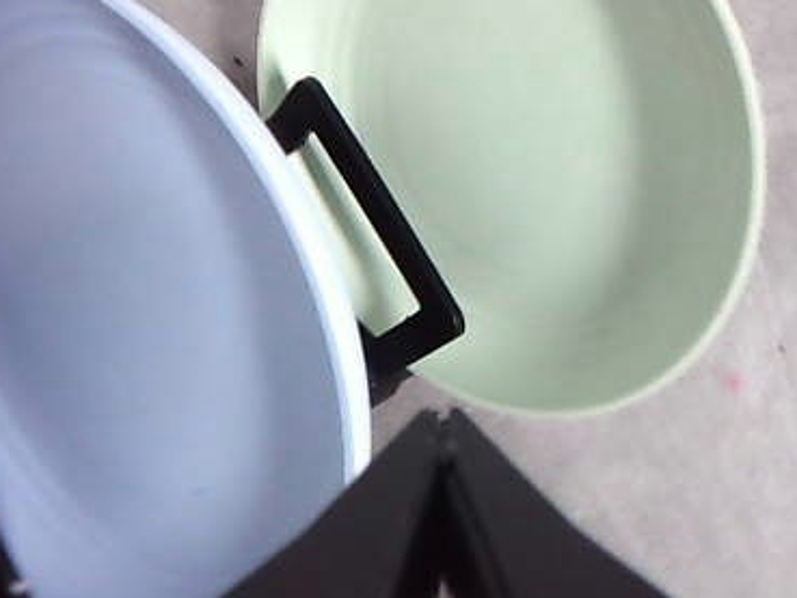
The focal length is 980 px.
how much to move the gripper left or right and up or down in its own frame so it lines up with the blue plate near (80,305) left: 10.2 centimeters, then down: 4.3 centimeters
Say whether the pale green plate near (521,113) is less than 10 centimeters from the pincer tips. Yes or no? no
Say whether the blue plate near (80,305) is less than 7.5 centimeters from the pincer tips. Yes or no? no
